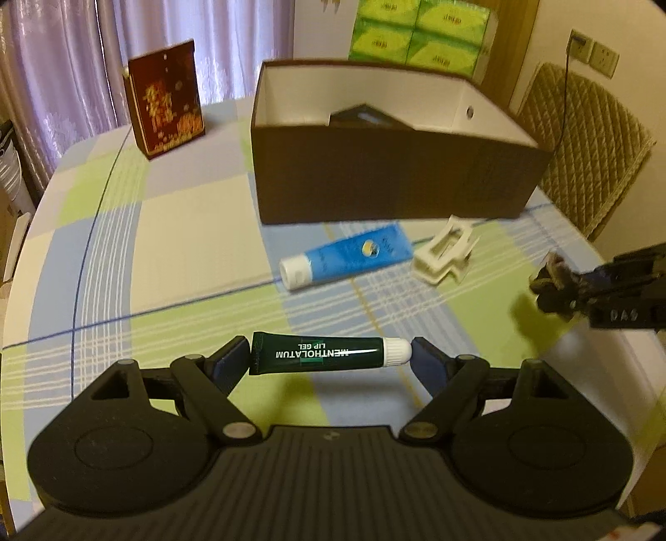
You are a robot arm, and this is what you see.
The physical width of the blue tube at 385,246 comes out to thirty-six millimetres.
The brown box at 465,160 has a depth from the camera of two hundred eighty-six millimetres.
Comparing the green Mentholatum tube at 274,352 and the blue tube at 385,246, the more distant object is the blue tube.
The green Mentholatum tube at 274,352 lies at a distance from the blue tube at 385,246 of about one hundred ninety-nine millimetres.
